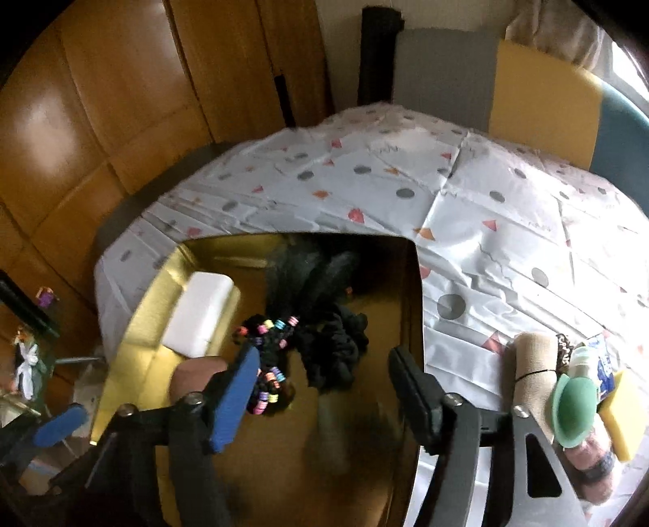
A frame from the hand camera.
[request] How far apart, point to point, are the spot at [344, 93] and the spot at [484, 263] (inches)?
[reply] 51.9 inches
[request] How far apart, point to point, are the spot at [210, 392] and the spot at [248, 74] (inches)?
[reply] 44.5 inches
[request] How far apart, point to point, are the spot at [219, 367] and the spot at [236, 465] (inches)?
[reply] 3.5 inches
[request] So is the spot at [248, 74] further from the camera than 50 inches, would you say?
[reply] no
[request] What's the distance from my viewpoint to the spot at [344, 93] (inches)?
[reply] 42.5 inches
